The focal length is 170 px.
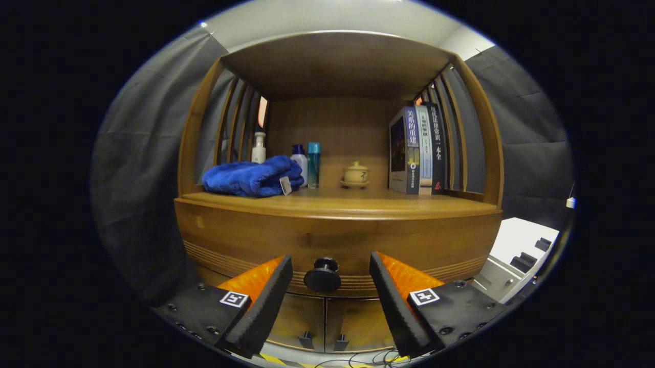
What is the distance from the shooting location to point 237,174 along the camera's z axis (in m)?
0.250

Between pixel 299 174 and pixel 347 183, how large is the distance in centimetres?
15.6

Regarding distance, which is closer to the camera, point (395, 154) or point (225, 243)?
point (225, 243)

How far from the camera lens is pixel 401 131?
391 millimetres

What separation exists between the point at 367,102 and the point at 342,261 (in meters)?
0.593

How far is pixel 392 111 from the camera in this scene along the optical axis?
1.718 ft

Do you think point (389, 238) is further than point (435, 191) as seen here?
No

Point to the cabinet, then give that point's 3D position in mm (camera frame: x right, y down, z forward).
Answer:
[204,239], at (-220, 98, 217)

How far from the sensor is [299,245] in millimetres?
200

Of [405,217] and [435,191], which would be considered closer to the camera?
[405,217]

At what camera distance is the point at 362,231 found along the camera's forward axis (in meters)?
0.192

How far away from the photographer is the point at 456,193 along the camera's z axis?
0.991ft

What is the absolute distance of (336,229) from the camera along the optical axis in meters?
0.195

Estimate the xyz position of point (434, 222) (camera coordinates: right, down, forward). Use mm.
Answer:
(135, 48, 188)

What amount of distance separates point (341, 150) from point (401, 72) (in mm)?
364

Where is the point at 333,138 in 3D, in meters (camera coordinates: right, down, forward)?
(0.006, -0.210, 0.557)

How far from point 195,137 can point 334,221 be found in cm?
32.9

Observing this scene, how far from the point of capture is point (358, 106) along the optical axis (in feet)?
1.754

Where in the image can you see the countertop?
[358, 202]
